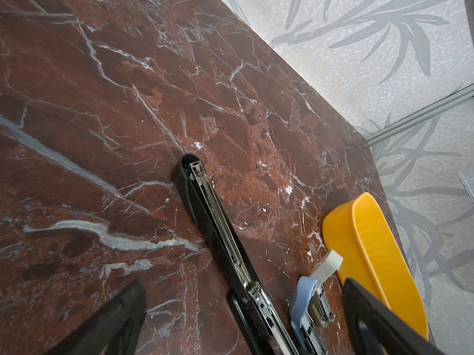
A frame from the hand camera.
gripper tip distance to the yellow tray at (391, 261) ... 18 inches
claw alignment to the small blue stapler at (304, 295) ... right by 3 inches and down by 4 inches
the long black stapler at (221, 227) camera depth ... 8 inches
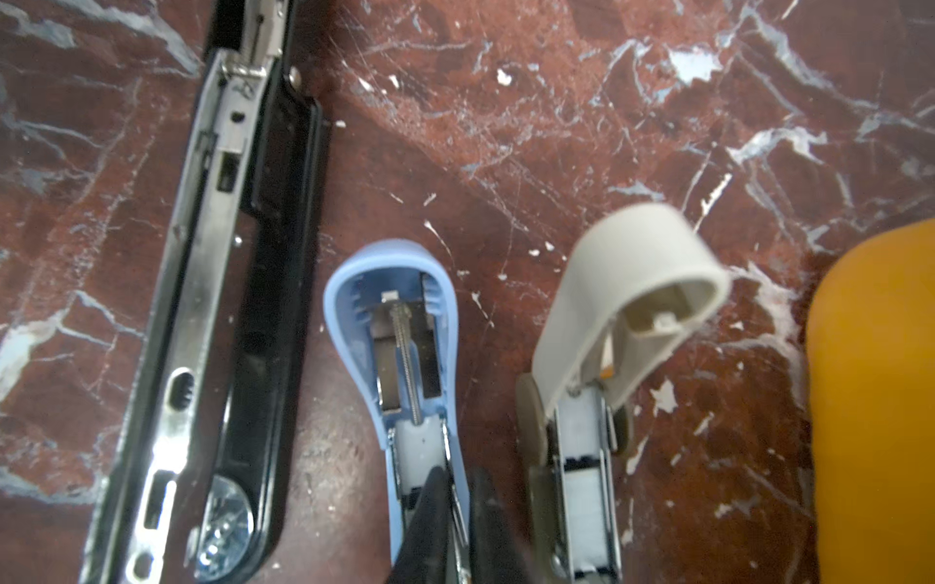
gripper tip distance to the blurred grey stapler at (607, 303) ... 3 inches
